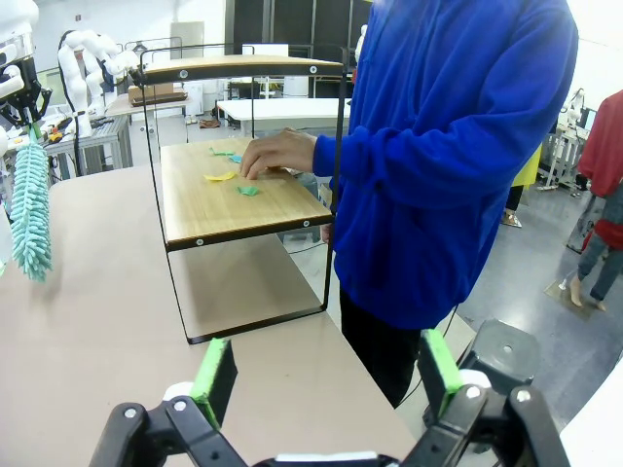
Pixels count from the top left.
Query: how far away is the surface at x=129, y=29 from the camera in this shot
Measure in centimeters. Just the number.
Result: 433.2
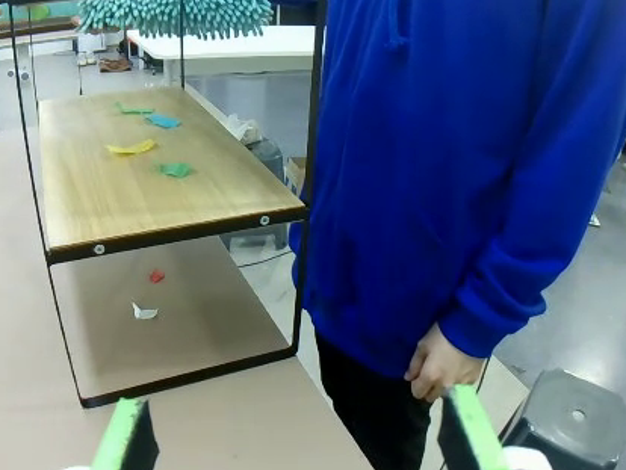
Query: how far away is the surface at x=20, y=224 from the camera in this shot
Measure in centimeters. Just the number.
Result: 67.9
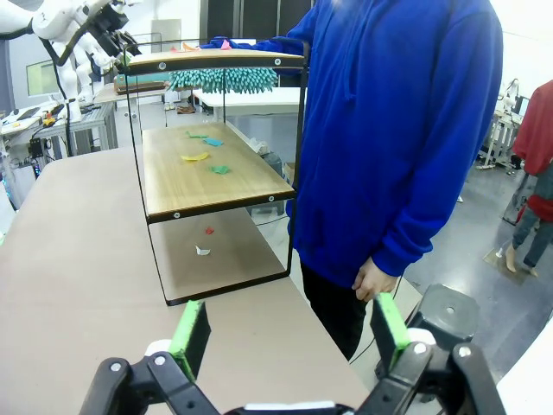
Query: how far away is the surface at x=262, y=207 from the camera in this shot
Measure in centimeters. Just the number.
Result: 241.8
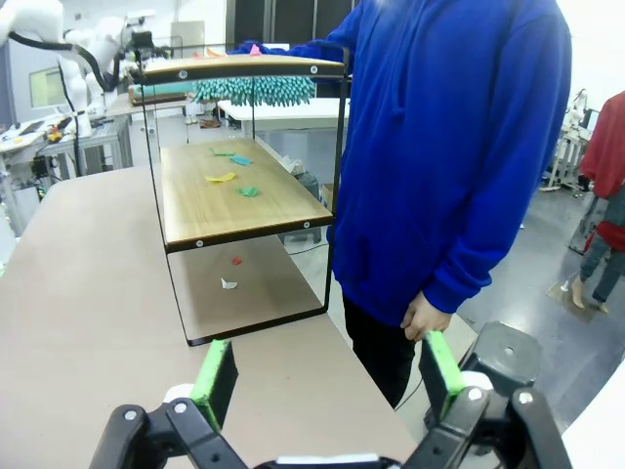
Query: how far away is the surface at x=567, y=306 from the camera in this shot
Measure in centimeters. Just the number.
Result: 178.2
